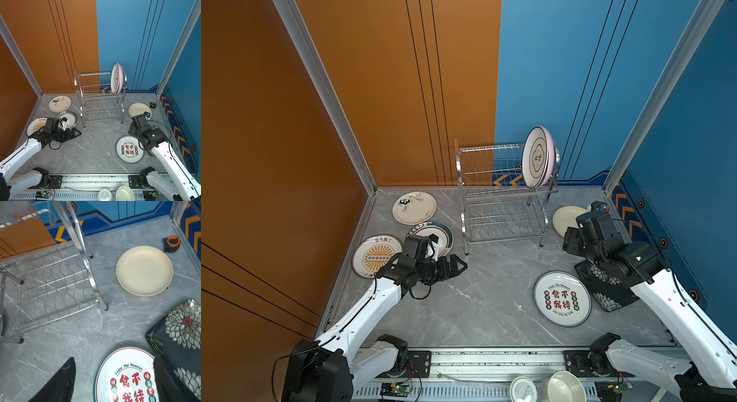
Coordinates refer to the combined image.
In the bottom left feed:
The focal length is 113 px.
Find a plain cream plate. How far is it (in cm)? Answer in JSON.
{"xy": [144, 270], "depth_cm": 42.3}
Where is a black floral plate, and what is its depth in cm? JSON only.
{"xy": [195, 340], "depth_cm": 32.1}
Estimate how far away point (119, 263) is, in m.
0.42
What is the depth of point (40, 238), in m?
0.52
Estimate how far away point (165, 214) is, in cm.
54.7
